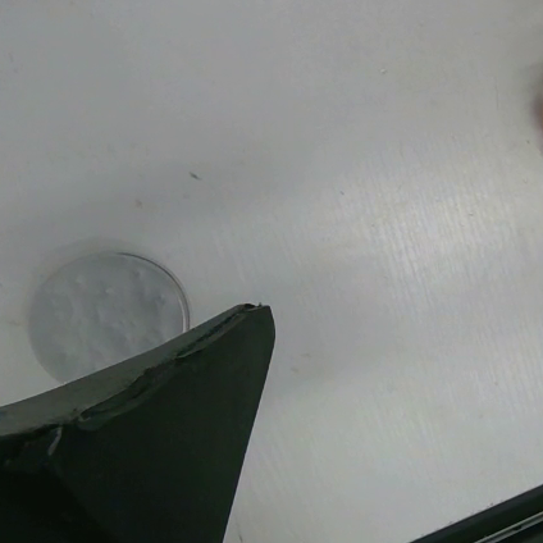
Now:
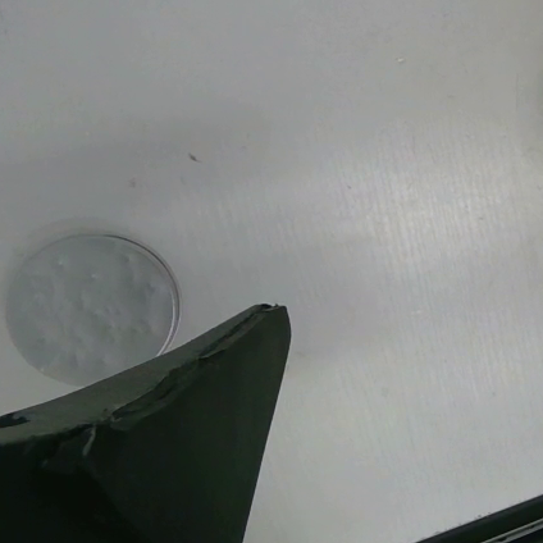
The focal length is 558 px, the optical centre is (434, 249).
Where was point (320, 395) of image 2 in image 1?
[328, 393]
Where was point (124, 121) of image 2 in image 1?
[129, 146]
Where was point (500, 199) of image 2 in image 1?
[487, 194]
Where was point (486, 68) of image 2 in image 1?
[464, 72]
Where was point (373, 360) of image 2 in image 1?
[376, 357]
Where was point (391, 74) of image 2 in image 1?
[374, 85]
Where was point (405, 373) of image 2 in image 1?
[408, 368]
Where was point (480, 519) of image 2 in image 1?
[493, 508]
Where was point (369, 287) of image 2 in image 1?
[368, 287]
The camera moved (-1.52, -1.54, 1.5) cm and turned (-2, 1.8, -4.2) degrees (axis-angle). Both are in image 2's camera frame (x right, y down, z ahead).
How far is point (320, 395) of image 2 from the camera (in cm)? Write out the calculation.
In image 1: (328, 393)
Lens distortion: small
Corrected for the turn = (328, 393) rotated by (2, -1.8, 4.2) degrees = (301, 365)
Disparity in y = 365 - 395 = -30 px
Pixels from centre = 365 - 249 = 116 px
Depth = (focal length * move down - pixels from centre * move ahead) / disparity = (558 * (-1.54) - 116 * 1.5) / (-30) = (-859.32 - 174) / (-30) = -1033.32 / (-30) = 34.4 cm
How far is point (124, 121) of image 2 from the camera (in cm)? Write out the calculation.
In image 1: (129, 146)
Lens distortion: small
Corrected for the turn = (129, 146) rotated by (2, -1.8, 4.2) degrees = (113, 100)
Disparity in y = 100 - 121 = -21 px
Pixels from centre = 100 - 249 = -149 px
Depth = (focal length * move down - pixels from centre * move ahead) / disparity = (558 * (-1.54) - (-149) * 1.5) / (-21) = (-859.32 - (-223.5)) / (-21) = -635.82 / (-21) = 30.3 cm
